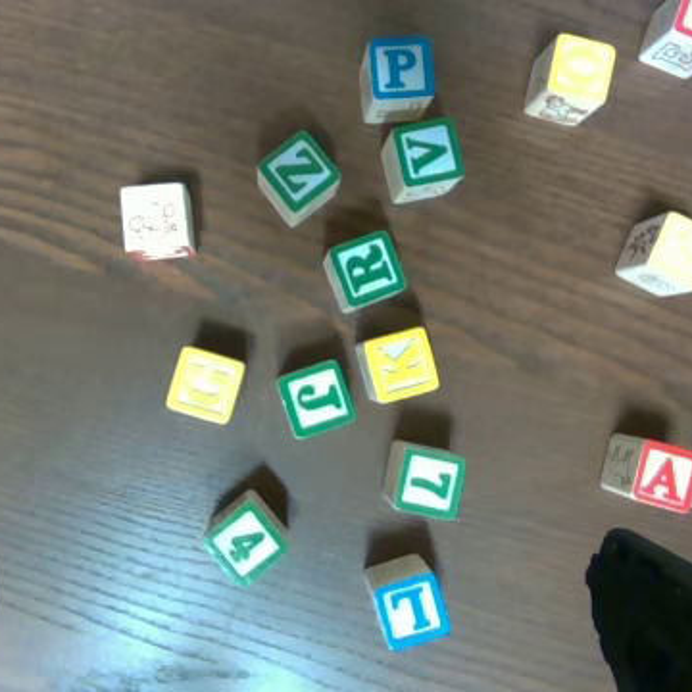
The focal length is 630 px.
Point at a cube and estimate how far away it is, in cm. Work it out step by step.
Location: (402, 583)
Edges: (375, 611), (441, 591)
Span in pixels = sqrt((441 - 375)**2 + (611 - 591)**2) = 69 px
Real span ~ 3.2 cm
Distance = focal length * real span / span in pixels = 630 * 3.2 / 69 = 29.2 cm
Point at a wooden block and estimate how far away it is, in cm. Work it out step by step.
Location: (245, 539)
Edges: (217, 563), (275, 515)
Span in pixels = sqrt((275 - 217)**2 + (563 - 515)**2) = 75 px
Real span ~ 3.4 cm
Distance = focal length * real span / span in pixels = 630 * 3.4 / 75 = 28.6 cm
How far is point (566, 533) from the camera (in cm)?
32.2
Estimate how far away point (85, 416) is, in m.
0.317
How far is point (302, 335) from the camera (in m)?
0.321
